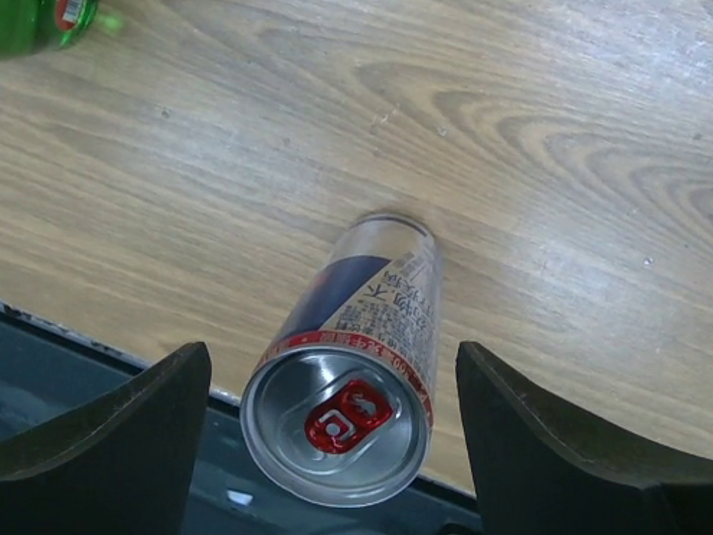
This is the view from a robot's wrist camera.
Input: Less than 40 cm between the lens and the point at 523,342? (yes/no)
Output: Yes
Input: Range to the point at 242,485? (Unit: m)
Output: Estimated at 0.335 m.
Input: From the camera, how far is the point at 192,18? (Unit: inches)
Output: About 9.8 in from the camera.
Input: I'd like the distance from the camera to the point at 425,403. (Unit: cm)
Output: Close to 14.5 cm.
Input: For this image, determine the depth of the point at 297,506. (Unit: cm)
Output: Its depth is about 33.3 cm.
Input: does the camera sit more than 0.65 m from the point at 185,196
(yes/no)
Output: No
